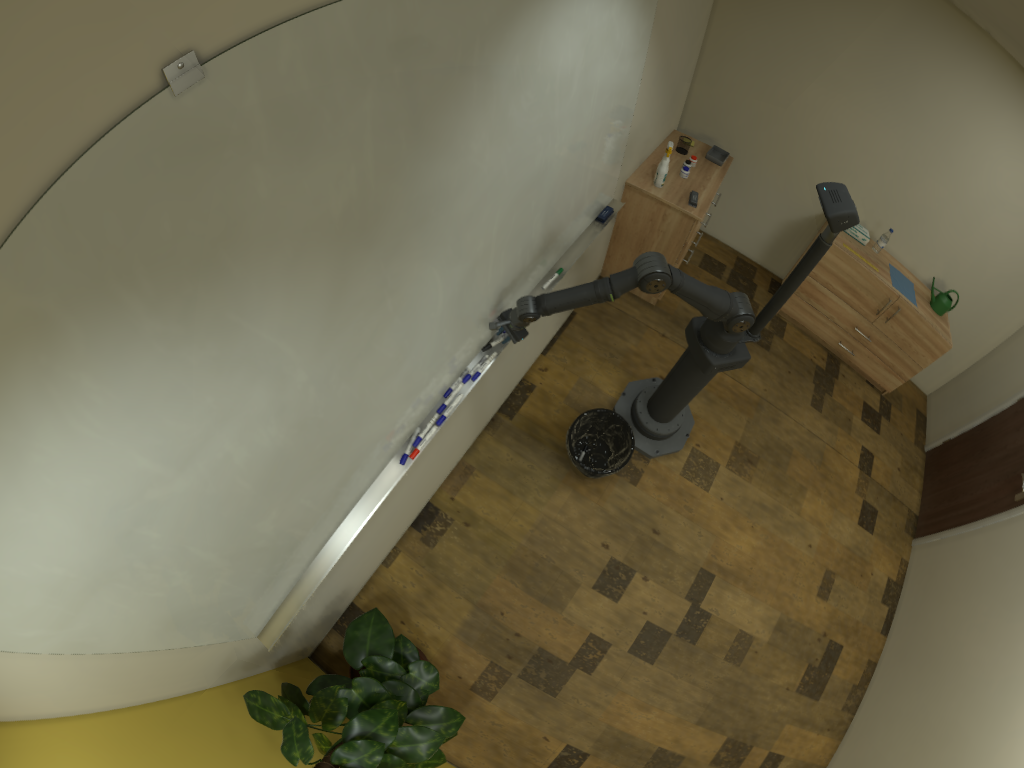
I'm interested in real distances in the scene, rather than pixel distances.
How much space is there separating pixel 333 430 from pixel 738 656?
2214 mm

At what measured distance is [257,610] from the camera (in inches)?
36.59

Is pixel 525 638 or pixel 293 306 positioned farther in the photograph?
pixel 525 638

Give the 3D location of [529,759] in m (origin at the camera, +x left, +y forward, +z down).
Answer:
(-0.085, 1.377, 1.826)

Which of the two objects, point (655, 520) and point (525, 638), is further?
point (655, 520)

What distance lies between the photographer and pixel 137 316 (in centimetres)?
34.4

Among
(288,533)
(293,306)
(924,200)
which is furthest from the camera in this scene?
(924,200)

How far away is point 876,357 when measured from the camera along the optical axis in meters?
2.101

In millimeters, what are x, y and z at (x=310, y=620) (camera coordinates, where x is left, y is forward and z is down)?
(850, 1367, 998)

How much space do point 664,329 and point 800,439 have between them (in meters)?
1.163

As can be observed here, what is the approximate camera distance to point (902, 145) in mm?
1309

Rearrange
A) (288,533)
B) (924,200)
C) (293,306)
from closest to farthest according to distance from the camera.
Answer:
1. (293,306)
2. (288,533)
3. (924,200)

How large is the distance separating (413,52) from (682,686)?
252.3 cm

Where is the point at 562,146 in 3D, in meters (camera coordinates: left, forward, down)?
(-0.155, 1.094, -0.728)

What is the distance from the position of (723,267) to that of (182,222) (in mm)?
3188

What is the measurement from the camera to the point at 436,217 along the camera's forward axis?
2.639ft

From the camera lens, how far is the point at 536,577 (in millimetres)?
1811

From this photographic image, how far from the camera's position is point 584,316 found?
2476 millimetres

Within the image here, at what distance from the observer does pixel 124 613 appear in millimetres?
443

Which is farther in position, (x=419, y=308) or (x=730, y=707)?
(x=730, y=707)

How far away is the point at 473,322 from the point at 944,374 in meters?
3.842

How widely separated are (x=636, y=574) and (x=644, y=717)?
2.590 ft

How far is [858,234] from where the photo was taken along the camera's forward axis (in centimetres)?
183.0
